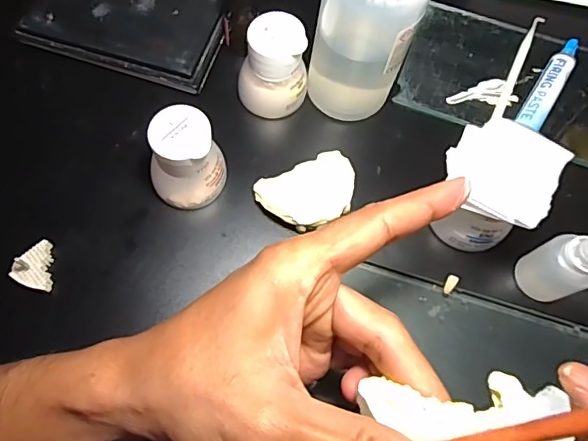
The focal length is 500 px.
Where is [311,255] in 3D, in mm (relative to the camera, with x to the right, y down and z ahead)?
(6, 13, 201)

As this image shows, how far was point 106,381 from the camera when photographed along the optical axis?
0.643 ft

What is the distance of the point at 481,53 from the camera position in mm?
394

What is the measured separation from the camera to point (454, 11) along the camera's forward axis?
407 millimetres

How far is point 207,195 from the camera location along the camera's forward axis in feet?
1.08

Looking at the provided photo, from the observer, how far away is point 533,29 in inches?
15.81

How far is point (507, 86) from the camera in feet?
1.25

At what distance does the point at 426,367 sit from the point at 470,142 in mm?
142

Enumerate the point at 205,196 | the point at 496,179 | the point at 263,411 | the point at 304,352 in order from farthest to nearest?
the point at 205,196
the point at 496,179
the point at 304,352
the point at 263,411

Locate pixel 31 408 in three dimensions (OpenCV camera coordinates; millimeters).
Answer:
(-109, 77, 201)

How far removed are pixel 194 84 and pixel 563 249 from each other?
10.04 inches

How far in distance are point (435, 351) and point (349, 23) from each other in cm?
19.9

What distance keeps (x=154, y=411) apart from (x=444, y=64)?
0.32 metres

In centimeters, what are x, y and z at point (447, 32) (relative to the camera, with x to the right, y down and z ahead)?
(11.8, -14.9, 40.0)

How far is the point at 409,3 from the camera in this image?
0.870 feet

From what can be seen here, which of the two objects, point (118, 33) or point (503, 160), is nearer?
point (503, 160)

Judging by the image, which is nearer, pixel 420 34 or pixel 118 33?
pixel 118 33

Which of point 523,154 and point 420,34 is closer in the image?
point 523,154

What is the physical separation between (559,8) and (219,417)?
404 millimetres

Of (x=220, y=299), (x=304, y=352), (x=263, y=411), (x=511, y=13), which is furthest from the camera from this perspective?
(x=511, y=13)

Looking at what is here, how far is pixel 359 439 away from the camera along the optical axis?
0.583 ft

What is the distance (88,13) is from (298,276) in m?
0.29

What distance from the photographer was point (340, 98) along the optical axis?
1.209 ft
